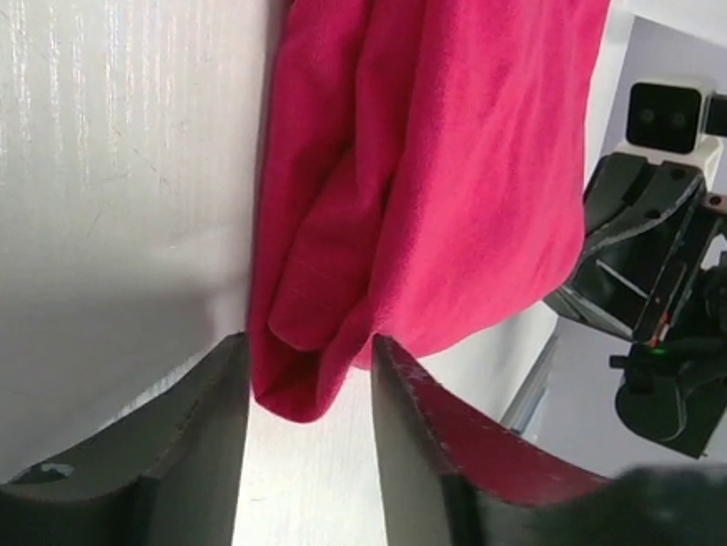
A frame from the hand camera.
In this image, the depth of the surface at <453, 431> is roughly 9.0 centimetres.
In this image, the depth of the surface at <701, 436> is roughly 45.4 centimetres.
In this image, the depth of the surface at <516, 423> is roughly 72.1 centimetres.
